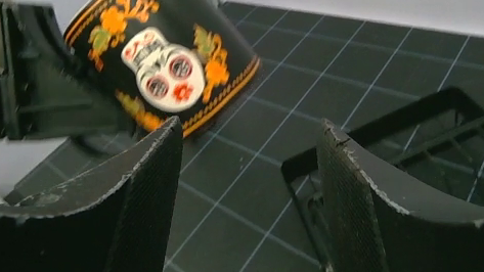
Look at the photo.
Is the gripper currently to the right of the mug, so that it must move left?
yes
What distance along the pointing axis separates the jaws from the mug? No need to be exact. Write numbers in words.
ten centimetres
